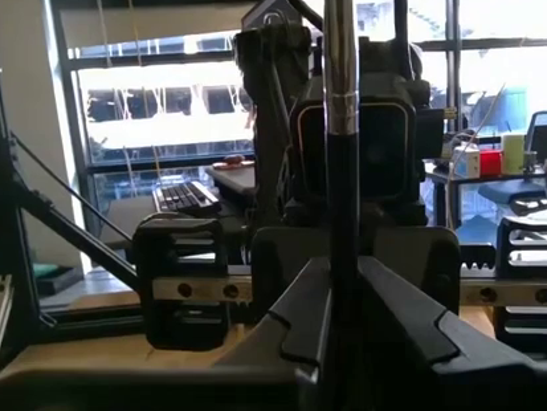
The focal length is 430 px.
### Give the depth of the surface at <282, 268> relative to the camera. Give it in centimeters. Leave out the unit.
15.4

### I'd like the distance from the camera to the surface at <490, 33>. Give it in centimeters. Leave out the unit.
345.4

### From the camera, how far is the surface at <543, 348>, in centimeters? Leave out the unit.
16.4

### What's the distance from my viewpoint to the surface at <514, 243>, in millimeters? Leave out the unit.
160

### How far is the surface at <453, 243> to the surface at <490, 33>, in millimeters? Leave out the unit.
4036

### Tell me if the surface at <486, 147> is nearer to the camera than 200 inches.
yes

